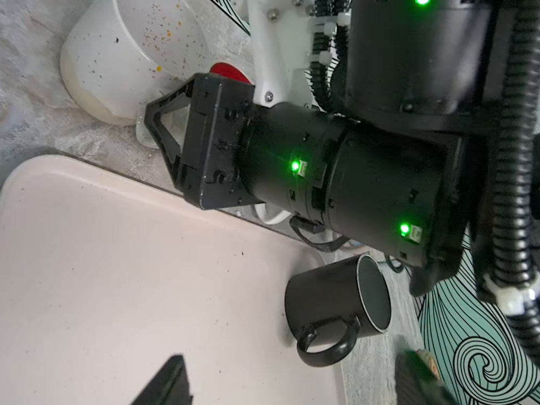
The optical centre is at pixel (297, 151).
how far away is the handle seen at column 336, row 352 from the gripper's fingertips in x, y and z? use inches and camera axes x right, y up, z forward, measuring from the fingertips. [1.7, -4.6, 9.7]
Relative to the gripper's fingertips, what are the x, y and z of the matte black ceramic mug? Camera axes x right, y up, z forward; units inches. [1.9, -3.2, 11.2]
